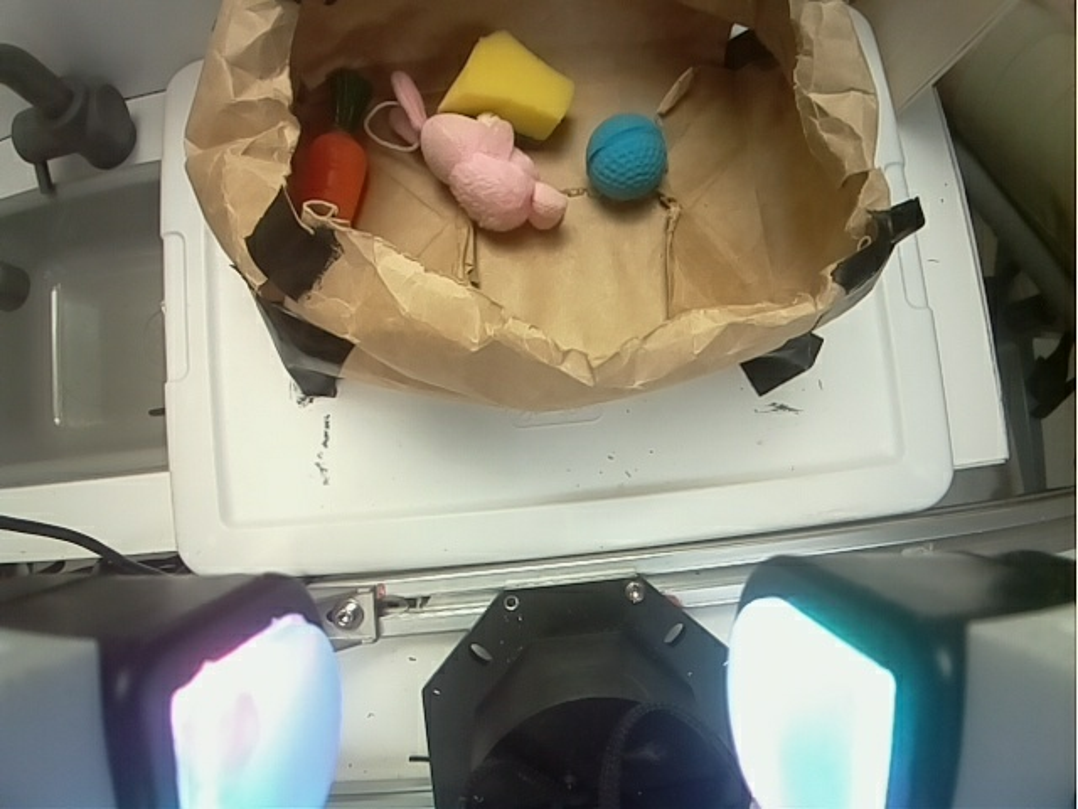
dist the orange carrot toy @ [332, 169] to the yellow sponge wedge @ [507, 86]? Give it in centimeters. Looks like 9.5 centimeters.
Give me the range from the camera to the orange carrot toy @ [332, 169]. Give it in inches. Estimated at 10.7 inches.
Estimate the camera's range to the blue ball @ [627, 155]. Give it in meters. 0.258 meters.
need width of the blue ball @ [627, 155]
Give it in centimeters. Something like 3.8 centimeters.
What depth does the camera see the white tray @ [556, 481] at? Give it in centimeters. Its depth is about 28.2 centimeters.
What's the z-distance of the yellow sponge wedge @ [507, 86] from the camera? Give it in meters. About 0.259 meters.
